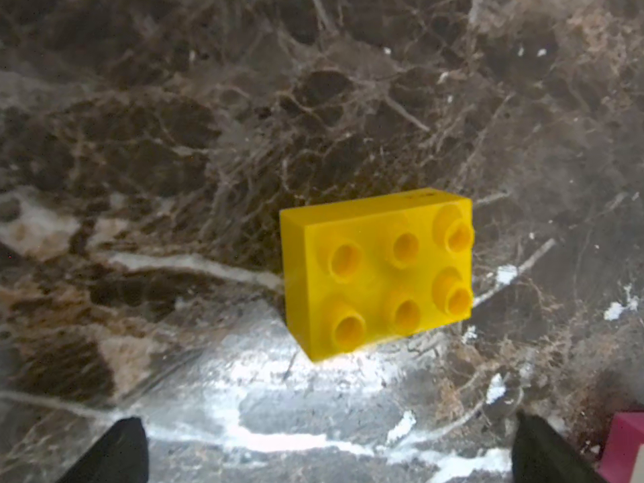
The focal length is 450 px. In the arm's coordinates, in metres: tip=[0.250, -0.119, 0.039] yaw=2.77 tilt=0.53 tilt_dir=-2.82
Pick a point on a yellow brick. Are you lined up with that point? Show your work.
Yellow brick: pixel (380, 253)
Going straight down, the gripper lands at: (279, 367)
Offset right in the picture ≈ 0.019 m
Offset up in the picture ≈ 0.033 m
Picture right, in the arm's axes = (cos(yaw), sin(yaw)) = (cos(2.77), sin(2.77)) = (-0.932, 0.363)
Picture up, in the arm's axes = (-sin(yaw), cos(yaw)) = (-0.363, -0.932)
Move = offset right * picture right + offset up * picture up = 0.019 * (-0.932, 0.363) + 0.033 * (-0.363, -0.932) = (-0.030, -0.024) m
Goal = tip + move = (0.250, -0.119) + (-0.030, -0.024) = (0.220, -0.143) m
Length of the move = sqrt((-0.030)^2 + (-0.024)^2) = 0.038 m
Lined up (within 0.02 m)? 0.038 >= 0.02, so no
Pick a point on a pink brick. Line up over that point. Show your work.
Pink brick: pixel (635, 427)
Going straight down, the gripper lands at: (279, 367)
Offset right in the picture ≈ 0.147 m
Offset up in the picture ≈ -0.053 m
Picture right, in the arm's axes = (cos(yaw), sin(yaw)) = (cos(2.77), sin(2.77)) = (-0.932, 0.363)
Picture up, in the arm's axes = (-sin(yaw), cos(yaw)) = (-0.363, -0.932)
Move = offset right * picture right + offset up * picture up = 0.147 * (-0.932, 0.363) + (-0.053) * (-0.363, -0.932) = (-0.118, 0.103) m
Goal = tip + move = (0.250, -0.119) + (-0.118, 0.103) = (0.132, -0.016) m
Length of the move = sqrt((-0.118)^2 + 0.103^2) = 0.157 m
Lined up before moving (within 0.02 m)? 0.157 >= 0.02, so no
